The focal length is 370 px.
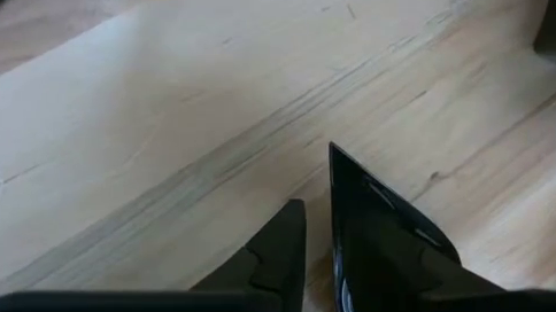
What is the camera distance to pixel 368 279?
0.08 metres

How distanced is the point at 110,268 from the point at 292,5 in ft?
0.31

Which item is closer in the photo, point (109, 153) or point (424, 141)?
point (109, 153)

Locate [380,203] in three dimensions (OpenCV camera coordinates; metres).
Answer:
(0.033, 0.015, 0.117)

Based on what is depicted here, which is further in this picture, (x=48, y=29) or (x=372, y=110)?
(x=372, y=110)

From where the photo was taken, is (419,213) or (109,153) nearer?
(109,153)

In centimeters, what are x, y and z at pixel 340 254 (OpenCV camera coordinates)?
(1.9, 2.9, 11.1)

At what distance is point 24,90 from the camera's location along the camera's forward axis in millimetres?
97

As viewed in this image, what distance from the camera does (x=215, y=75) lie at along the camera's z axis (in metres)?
0.11

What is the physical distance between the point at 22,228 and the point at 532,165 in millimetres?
182

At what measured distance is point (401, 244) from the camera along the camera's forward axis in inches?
2.91

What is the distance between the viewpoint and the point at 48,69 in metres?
0.10

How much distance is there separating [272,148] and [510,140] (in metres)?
0.10

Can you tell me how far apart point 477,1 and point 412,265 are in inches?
4.31

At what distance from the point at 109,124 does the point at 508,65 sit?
141mm

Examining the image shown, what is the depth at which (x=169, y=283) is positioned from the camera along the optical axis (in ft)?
0.37

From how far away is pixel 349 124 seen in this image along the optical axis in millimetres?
123

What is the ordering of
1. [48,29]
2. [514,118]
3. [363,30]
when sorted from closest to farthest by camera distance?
[48,29] < [363,30] < [514,118]

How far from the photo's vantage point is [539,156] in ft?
0.49

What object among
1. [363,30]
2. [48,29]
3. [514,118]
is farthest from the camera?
[514,118]

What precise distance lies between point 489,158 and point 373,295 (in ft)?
0.32

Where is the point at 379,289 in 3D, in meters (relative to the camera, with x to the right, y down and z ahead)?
(0.020, 0.026, 0.073)

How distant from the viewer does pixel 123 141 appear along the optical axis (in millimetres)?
104
